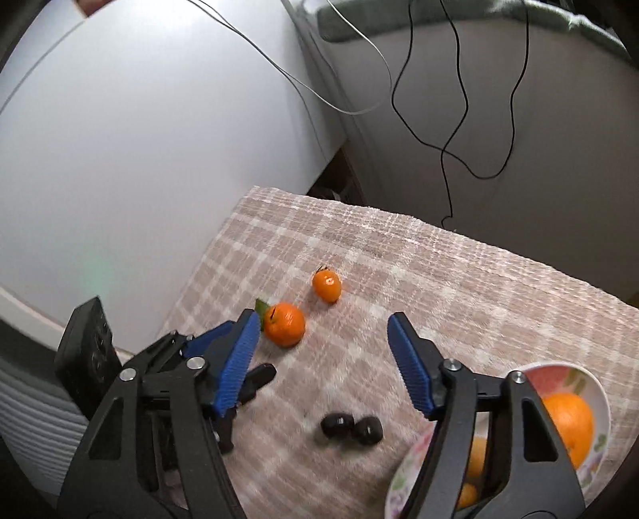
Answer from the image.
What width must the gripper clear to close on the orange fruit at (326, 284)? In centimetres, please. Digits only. 3.0
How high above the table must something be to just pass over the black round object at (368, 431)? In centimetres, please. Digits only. 2.0
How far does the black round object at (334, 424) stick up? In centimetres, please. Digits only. 2.1
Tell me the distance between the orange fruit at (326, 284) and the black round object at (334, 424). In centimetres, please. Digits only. 11.8
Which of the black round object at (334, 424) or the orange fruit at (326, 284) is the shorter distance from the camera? black round object
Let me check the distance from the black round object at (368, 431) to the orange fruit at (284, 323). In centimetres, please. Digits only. 11.0
